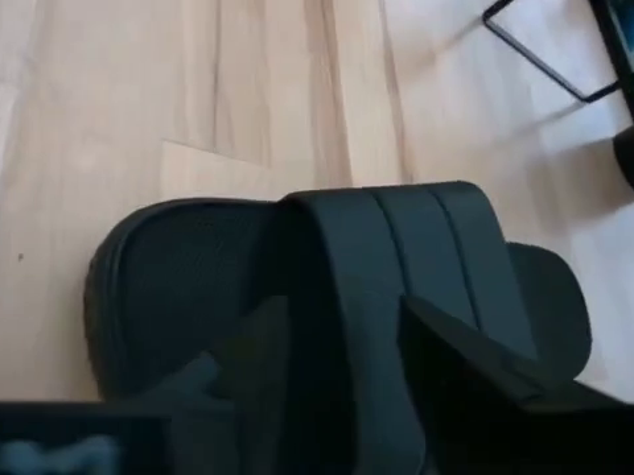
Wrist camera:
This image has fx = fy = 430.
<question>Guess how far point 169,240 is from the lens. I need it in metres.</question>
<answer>~0.132 metres</answer>
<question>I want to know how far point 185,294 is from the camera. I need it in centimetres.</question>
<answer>~13.0 centimetres</answer>
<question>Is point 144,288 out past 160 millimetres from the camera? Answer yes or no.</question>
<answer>no</answer>
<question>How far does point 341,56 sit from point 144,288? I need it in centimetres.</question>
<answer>~18.5 centimetres</answer>
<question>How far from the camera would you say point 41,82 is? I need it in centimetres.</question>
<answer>~13.7 centimetres</answer>
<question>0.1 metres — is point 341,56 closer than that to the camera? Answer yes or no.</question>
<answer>no</answer>
